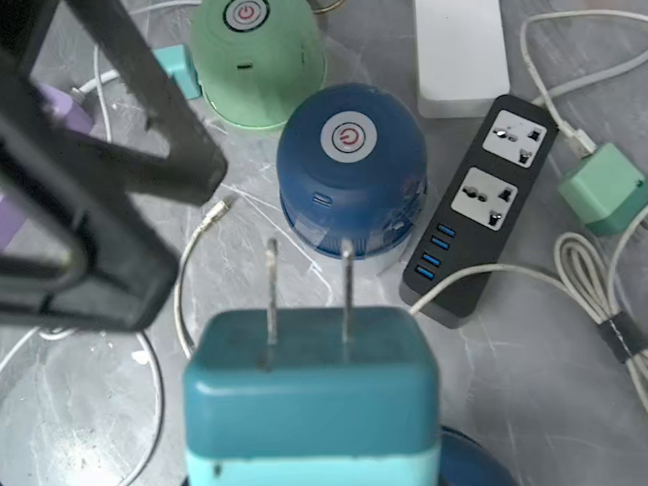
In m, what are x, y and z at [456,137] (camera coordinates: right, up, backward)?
(0.103, 0.078, -0.370)

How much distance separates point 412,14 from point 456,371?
0.287 meters

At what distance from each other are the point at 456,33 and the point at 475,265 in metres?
0.185

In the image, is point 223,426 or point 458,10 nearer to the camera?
point 223,426

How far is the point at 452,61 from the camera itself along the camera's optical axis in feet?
1.201

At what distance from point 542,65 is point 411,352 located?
38.6 centimetres

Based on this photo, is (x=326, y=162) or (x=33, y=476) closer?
(x=326, y=162)

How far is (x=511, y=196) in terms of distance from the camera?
0.317m

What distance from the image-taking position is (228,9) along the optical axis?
0.939 feet

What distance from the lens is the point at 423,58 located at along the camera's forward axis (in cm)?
36.9

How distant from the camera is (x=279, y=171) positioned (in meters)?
0.251

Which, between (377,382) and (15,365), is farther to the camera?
(15,365)

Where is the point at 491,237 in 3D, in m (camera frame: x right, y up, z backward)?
(0.109, 0.004, -0.310)

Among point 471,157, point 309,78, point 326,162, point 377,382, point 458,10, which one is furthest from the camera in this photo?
point 458,10

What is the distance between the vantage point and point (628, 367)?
0.978 ft

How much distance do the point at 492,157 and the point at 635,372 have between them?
0.497ft

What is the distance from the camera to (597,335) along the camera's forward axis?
0.314 metres

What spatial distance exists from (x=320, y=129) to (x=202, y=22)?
4.40 inches

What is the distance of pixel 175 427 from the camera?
31.3 centimetres

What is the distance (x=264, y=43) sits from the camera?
27.5 centimetres

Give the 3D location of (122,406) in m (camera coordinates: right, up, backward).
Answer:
(-0.141, -0.107, -0.319)

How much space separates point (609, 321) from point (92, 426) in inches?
13.69

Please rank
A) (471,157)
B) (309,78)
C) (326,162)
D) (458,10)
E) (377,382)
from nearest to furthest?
(377,382), (326,162), (309,78), (471,157), (458,10)
